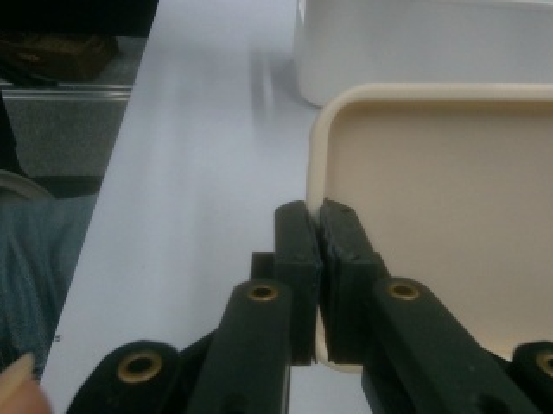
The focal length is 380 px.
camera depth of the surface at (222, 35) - 13.7 inches
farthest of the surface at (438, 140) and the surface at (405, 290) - the surface at (438, 140)
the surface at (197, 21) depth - 14.1 inches
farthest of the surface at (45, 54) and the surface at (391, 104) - the surface at (45, 54)
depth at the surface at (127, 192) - 8.9 inches
